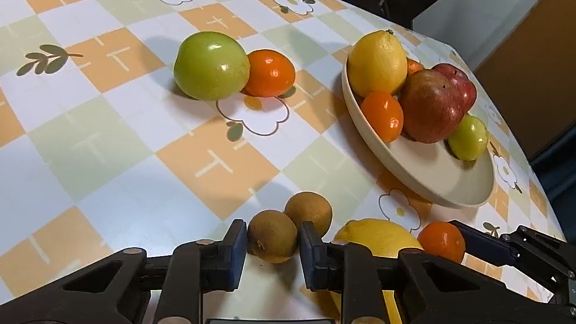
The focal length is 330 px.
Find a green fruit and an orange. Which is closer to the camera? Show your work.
Green fruit: at (212, 68), depth ≈ 18.8 cm
Orange: at (271, 76), depth ≈ 22.2 cm
Depths: 18.8 < 22.2
Answer: green fruit
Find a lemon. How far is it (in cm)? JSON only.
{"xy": [377, 66], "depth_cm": 25.5}
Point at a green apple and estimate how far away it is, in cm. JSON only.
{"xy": [467, 141], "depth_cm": 28.9}
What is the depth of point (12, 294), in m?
0.102
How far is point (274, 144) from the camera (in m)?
0.221
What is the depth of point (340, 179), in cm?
22.6
